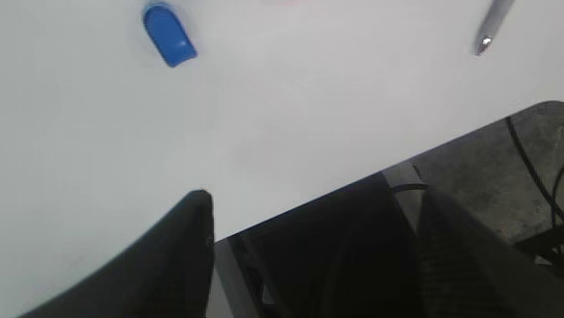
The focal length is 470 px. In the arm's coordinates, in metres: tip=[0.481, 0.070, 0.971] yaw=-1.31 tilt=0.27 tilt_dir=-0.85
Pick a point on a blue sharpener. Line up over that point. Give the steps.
Blue sharpener: at (164, 27)
Going straight down, the gripper lands at: (238, 70)
Error right in the picture: about -0.044 m
Error up in the picture: about 0.032 m
Picture right, in the arm's axes = (cos(yaw), sin(yaw)) = (cos(-1.31), sin(-1.31)) = (0.258, -0.966)
Picture up, in the arm's axes = (-sin(yaw), cos(yaw)) = (0.966, 0.258)
Move = error right * picture right + error up * picture up = -0.044 * (0.258, -0.966) + 0.032 * (0.966, 0.258) = (0.020, 0.051) m
Target = tip + move = (0.481, 0.070) + (0.020, 0.051) = (0.501, 0.121) m
Distance to move = sqrt(0.020^2 + 0.051^2) = 0.055 m
Lined up before the move (within 0.02 m)? 0.055 >= 0.02, so no
